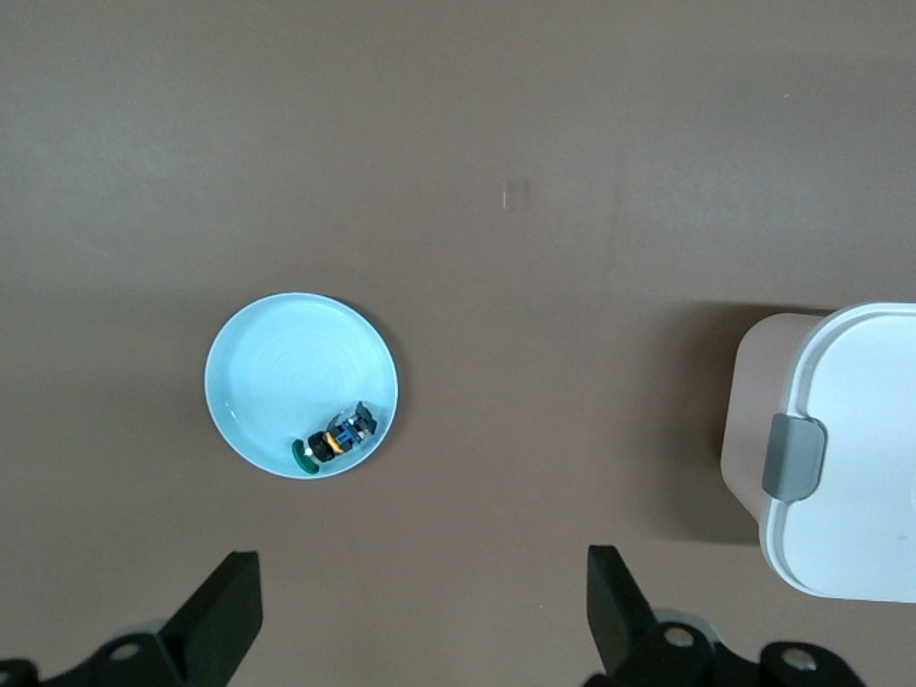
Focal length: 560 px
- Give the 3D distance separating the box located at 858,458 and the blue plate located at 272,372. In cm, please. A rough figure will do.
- approximately 50 cm
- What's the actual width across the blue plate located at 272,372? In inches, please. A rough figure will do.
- approximately 7 in
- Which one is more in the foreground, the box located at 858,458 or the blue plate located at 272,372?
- the box
